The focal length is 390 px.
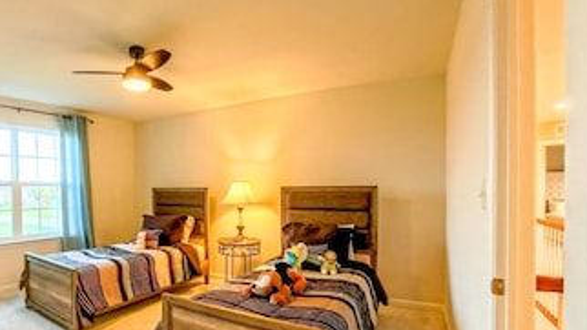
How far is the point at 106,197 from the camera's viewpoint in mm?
5219

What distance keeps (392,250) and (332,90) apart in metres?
1.82

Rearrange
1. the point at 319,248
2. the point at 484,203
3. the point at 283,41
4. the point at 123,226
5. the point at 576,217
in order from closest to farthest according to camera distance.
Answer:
the point at 576,217 → the point at 484,203 → the point at 283,41 → the point at 319,248 → the point at 123,226

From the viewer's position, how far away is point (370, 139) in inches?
172

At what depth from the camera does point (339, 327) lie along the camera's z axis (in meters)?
2.15

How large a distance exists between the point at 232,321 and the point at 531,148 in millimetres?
1550

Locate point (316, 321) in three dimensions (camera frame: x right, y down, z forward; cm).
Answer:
(9, 85, 210)

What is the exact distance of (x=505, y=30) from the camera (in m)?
1.54

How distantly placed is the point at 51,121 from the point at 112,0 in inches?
124

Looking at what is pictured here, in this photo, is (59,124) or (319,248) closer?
(319,248)

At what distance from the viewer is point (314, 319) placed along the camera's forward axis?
6.95 feet

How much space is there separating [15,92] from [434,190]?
4502 millimetres

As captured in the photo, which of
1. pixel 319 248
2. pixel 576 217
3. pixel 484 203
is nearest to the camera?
pixel 576 217

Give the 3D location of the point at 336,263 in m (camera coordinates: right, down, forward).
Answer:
(0.31, 0.85, 3.40)

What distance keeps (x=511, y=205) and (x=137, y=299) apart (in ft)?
10.8

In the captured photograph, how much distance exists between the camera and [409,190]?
4234 millimetres

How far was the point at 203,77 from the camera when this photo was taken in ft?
12.2

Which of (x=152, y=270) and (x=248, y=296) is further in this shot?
(x=152, y=270)

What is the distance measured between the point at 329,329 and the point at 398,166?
8.28ft

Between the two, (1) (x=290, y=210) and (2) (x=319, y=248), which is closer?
(2) (x=319, y=248)

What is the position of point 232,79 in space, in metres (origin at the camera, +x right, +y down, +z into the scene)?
(-0.66, -0.82, 3.87)

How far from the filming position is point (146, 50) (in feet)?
9.46

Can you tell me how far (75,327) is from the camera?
284 centimetres
